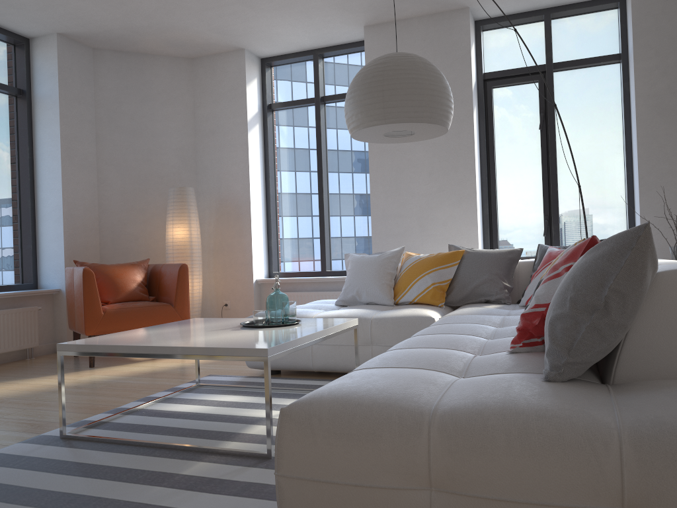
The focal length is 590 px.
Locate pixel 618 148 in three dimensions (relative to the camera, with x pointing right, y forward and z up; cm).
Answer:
(251, 526, 95)

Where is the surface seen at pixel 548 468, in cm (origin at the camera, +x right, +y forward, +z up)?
(46, 129, -47)

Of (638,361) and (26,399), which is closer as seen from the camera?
(638,361)

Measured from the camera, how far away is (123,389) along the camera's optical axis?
3748mm

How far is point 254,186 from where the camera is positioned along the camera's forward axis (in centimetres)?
617

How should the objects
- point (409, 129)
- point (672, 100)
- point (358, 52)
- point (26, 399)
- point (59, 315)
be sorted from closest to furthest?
point (409, 129), point (26, 399), point (672, 100), point (59, 315), point (358, 52)

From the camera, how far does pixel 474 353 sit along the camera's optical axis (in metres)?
2.26

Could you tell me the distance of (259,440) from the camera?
2540mm

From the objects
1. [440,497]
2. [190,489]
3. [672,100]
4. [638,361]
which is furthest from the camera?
[672,100]

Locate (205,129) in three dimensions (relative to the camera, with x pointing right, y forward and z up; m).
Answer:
(-1.42, 6.26, 1.32)

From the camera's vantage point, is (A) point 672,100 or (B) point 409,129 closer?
(B) point 409,129

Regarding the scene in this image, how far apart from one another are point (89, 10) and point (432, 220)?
138 inches

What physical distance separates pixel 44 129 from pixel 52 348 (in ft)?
6.80

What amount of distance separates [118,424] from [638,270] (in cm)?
243

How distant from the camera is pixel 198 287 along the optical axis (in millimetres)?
5816

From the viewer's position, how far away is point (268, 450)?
231 centimetres

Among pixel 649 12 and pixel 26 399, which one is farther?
pixel 649 12

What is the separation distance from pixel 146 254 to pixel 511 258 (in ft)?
12.3

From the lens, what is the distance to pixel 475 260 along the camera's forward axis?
4173 mm

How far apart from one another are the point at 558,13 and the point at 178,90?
3.84 metres

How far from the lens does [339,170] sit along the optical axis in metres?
6.22

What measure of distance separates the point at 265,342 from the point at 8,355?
365cm

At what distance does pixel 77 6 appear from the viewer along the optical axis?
496cm
